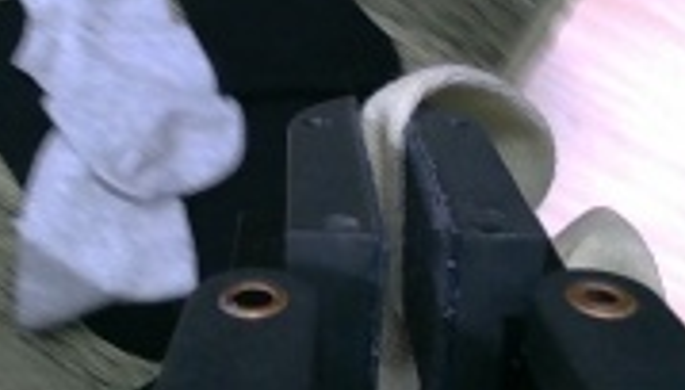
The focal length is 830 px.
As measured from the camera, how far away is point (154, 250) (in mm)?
360

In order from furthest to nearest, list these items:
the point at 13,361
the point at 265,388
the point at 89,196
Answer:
the point at 89,196
the point at 13,361
the point at 265,388

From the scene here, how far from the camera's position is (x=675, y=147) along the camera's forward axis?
389mm

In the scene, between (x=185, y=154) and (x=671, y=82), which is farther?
(x=671, y=82)

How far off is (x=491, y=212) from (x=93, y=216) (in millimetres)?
298

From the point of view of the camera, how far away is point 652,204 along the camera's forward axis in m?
0.386

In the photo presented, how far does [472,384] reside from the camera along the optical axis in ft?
0.271

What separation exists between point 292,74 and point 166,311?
119 mm

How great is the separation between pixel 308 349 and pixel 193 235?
11.99 inches

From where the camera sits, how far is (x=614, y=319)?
7.2cm

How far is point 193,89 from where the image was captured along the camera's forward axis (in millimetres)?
372

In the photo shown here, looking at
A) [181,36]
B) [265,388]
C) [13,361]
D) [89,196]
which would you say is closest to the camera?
[265,388]

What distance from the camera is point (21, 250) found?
1.156 feet

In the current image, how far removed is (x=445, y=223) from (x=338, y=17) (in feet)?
1.031

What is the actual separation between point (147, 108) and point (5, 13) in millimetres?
86

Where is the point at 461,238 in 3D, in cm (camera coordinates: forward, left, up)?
(7.9, -1.1, -0.4)

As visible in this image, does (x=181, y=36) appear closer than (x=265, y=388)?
No

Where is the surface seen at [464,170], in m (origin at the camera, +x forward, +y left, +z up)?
(0.092, -0.013, 0.003)

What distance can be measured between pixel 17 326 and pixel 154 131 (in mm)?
106

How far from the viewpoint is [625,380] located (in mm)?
64

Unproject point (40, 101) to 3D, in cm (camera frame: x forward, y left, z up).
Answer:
(36.8, 13.7, 4.2)

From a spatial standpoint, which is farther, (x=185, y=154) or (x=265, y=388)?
(x=185, y=154)

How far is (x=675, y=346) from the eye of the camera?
0.068 m
